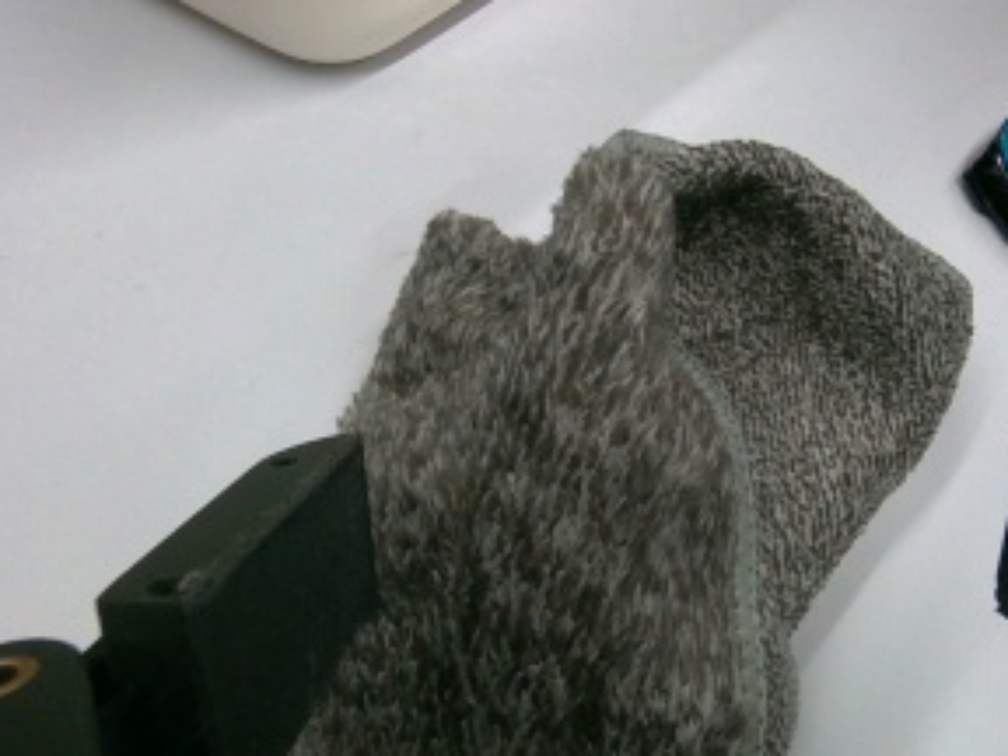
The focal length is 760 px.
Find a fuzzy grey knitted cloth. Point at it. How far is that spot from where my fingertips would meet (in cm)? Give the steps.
Where the fingertips would meet: pixel (688, 463), depth: about 11.2 cm
Fuzzy grey knitted cloth: pixel (652, 400), depth: about 12.4 cm
Ahead = object depth - fingertip depth = 12.4 - 11.2 = 1.2 cm
Right of the fingertips: about -0.5 cm
Down from the fingertips: about -1.0 cm
Distance = sqrt(ahead^2 + right^2 + down^2) = sqrt(1.2^2 + (-0.5)^2 + (-1.0)^2) = 1.6 cm
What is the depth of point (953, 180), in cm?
25.0
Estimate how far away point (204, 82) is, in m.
0.256
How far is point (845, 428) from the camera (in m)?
0.176
